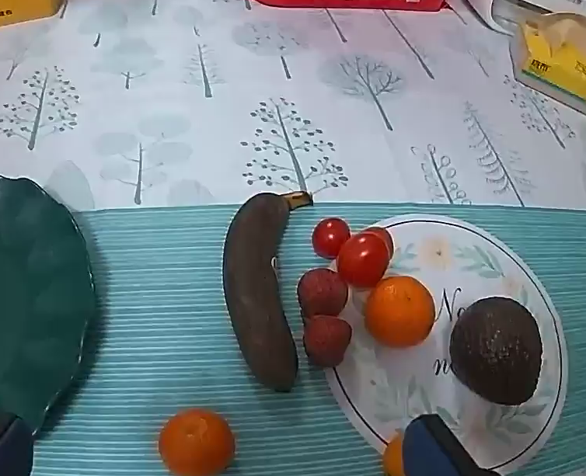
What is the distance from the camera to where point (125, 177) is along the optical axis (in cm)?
35.5

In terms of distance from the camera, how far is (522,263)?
1.198 ft

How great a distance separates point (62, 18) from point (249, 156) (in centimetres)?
34.2

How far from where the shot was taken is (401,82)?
0.483 meters

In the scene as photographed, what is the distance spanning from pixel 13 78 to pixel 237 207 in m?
0.295

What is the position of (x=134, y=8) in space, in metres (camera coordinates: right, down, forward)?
(-0.181, -0.288, 0.519)

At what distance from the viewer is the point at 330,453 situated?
25.7 cm

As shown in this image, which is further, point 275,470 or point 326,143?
point 326,143

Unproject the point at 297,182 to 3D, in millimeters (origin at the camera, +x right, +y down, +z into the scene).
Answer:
(4, -43, 375)

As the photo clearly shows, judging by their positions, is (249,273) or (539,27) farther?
(539,27)

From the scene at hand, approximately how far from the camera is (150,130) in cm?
38.9

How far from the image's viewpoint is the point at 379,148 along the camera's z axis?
41.3cm

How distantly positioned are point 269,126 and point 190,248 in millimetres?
145

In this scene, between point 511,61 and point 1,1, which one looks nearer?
point 1,1

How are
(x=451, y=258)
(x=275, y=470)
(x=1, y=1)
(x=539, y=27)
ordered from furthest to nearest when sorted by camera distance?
(x=539, y=27) → (x=1, y=1) → (x=451, y=258) → (x=275, y=470)

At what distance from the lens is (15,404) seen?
229 millimetres

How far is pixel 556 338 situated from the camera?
329 millimetres

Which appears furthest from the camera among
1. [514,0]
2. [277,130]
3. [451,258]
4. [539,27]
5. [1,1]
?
[514,0]

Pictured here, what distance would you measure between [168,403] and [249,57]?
35.6cm

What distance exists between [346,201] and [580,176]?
28.9 centimetres

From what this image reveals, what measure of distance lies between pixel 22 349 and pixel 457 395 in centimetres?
28.0

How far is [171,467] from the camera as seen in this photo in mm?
216

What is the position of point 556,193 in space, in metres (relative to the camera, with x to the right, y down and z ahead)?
(0.264, -0.049, 0.425)
